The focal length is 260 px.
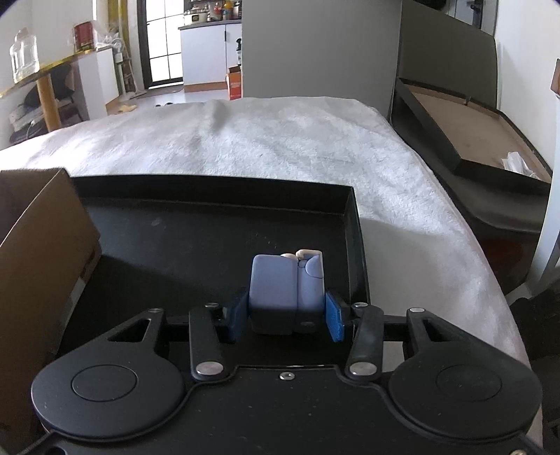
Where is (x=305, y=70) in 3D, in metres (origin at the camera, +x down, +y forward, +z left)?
(-0.871, 1.236, -0.103)

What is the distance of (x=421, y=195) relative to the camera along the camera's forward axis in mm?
274

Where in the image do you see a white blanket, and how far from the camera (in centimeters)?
[263,140], 37.6 centimeters

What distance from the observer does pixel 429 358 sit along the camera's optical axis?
5.6 cm

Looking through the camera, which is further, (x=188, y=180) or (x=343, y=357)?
(x=188, y=180)

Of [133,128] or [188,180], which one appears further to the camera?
[133,128]

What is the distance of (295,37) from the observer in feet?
3.603

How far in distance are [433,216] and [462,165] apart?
6.71 inches

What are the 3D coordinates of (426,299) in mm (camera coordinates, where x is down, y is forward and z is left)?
(53, 177, -108)

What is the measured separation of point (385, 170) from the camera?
314 millimetres

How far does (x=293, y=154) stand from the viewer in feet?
1.128

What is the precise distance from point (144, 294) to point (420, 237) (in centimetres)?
24.6

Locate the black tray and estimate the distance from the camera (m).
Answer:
[354,224], 0.204 m

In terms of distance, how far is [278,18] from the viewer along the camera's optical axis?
1.018m

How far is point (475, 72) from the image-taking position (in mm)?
503

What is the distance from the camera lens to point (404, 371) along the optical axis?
52 millimetres

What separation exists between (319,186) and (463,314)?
16.5cm

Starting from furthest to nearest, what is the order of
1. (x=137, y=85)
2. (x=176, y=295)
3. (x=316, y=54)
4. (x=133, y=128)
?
(x=137, y=85), (x=316, y=54), (x=133, y=128), (x=176, y=295)

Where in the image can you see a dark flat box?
(466,130)

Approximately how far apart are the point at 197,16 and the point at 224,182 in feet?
8.489
